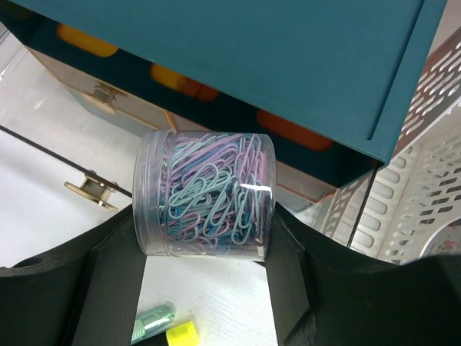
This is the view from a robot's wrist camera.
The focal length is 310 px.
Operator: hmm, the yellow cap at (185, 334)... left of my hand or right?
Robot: left
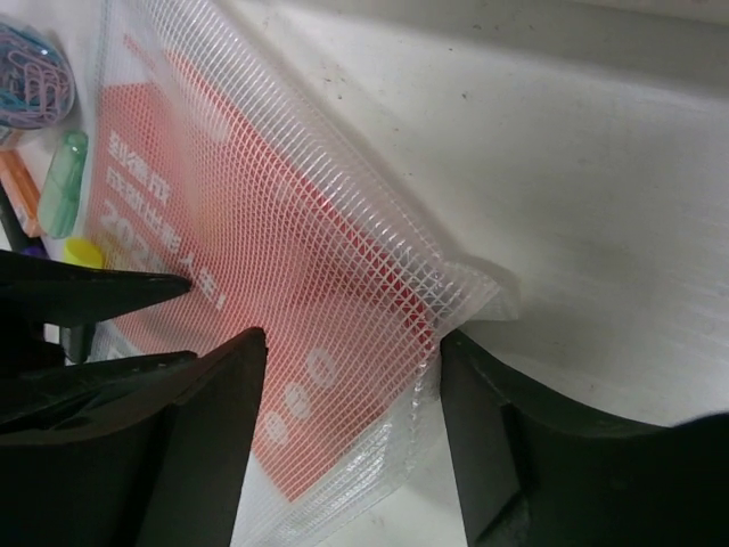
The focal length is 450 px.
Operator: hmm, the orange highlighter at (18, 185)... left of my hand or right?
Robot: left
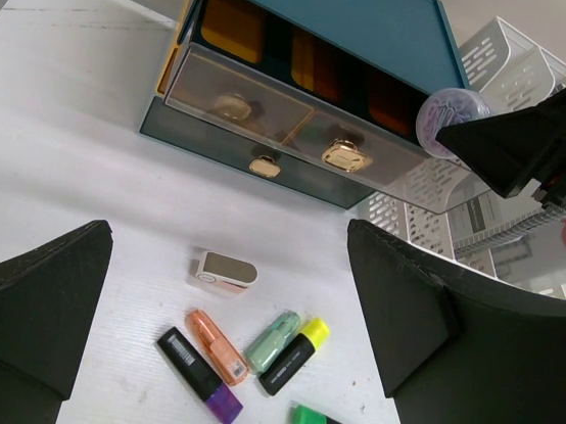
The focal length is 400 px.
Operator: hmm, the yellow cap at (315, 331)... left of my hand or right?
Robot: right
